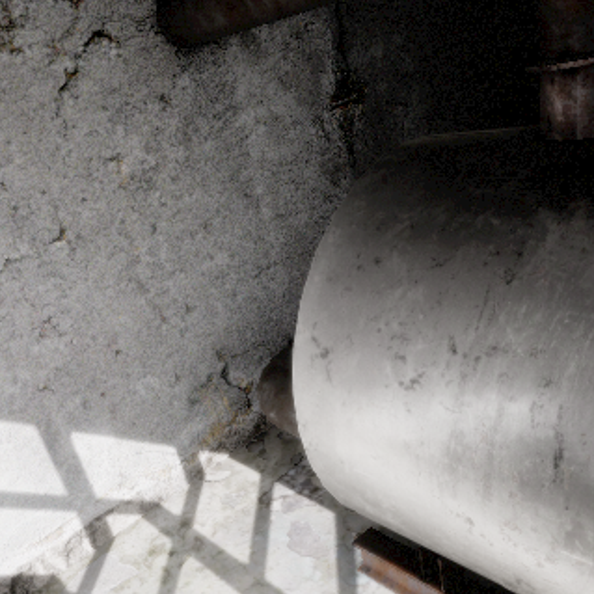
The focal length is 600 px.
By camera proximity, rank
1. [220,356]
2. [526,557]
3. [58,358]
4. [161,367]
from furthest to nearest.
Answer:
[220,356], [161,367], [58,358], [526,557]

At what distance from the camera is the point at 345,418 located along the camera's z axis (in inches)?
168

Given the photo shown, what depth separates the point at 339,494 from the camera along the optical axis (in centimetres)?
491

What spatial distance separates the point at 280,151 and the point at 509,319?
5070 millimetres

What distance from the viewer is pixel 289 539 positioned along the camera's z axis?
6208 millimetres

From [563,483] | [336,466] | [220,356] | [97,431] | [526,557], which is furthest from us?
[220,356]

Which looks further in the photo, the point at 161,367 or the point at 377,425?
the point at 161,367

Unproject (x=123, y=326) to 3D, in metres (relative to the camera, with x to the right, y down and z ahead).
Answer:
(-1.95, 0.35, 6.58)

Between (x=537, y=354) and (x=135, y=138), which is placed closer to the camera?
(x=537, y=354)

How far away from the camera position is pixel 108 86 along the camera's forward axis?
20.3 ft

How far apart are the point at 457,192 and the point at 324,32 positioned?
492 cm

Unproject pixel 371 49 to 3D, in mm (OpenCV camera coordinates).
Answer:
(1015, -3400, 8802)

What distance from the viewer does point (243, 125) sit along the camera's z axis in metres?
7.41

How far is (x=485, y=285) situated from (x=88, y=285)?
4251 mm

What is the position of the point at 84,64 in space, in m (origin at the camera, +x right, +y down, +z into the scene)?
(-2.08, -2.23, 6.00)

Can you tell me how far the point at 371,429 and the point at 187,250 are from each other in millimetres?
3763

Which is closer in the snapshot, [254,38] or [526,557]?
[526,557]

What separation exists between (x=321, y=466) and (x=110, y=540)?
344 centimetres

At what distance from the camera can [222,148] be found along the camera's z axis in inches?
285

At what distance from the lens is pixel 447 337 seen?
3.64 m

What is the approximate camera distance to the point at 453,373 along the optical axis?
3.59 meters

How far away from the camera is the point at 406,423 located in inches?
151

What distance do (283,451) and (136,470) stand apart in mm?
1938
